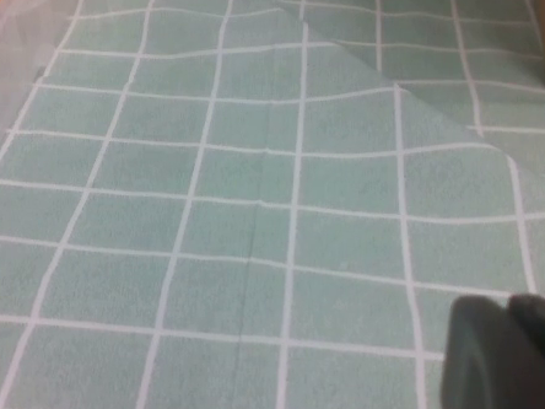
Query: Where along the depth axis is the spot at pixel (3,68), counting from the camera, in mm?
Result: 344 millimeters or so.
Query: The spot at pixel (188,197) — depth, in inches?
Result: 13.2 inches.
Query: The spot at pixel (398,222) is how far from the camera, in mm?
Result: Estimated at 327 millimeters.
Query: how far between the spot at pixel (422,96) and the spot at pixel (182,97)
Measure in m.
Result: 0.130 meters
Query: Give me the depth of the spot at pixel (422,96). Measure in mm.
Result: Depth: 409 millimeters.
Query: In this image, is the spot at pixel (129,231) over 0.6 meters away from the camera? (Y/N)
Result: N.
